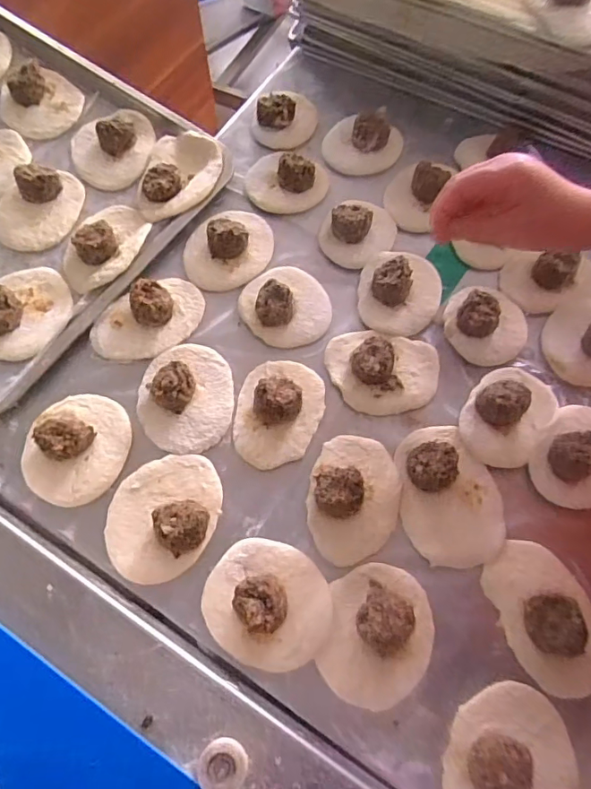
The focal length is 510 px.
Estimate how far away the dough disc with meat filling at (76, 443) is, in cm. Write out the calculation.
Edges: (76, 395), (76, 507)
True size ≈ 9.6 cm
Apparent size = 507 - 395 = 112 px
Distance = focal length · true size / apparent size = 510 · 9.6 / 112 = 43.7 cm
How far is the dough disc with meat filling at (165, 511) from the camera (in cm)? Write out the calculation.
Edges: (163, 457), (163, 582)
True size ≈ 10.1 cm
Apparent size = 582 - 457 = 125 px
Distance = focal length · true size / apparent size = 510 · 10.1 / 125 = 41.2 cm
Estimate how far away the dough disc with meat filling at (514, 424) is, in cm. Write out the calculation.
Edges: (533, 375), (481, 462)
True size ≈ 8.9 cm
Apparent size = √((533 - 481)² + (462 - 375)²) = 101 px
Distance = focal length · true size / apparent size = 510 · 8.9 / 101 = 44.9 cm
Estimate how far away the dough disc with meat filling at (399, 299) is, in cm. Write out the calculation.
Edges: (399, 252), (399, 336)
True size ≈ 8.3 cm
Apparent size = 336 - 252 = 84 px
Distance = focal length · true size / apparent size = 510 · 8.3 / 84 = 50.4 cm
